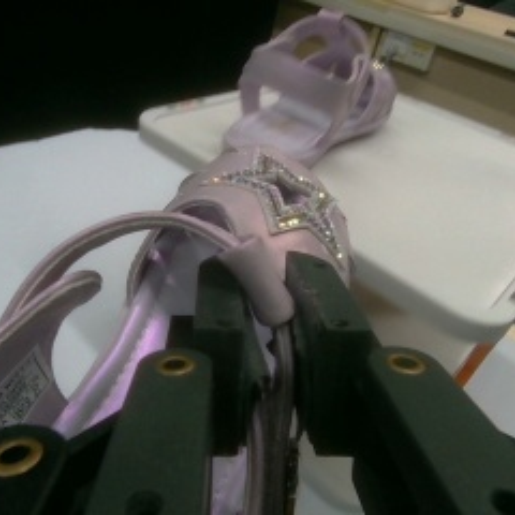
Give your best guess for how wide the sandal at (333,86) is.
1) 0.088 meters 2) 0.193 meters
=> 1
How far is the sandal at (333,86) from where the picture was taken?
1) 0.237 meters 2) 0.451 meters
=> 1
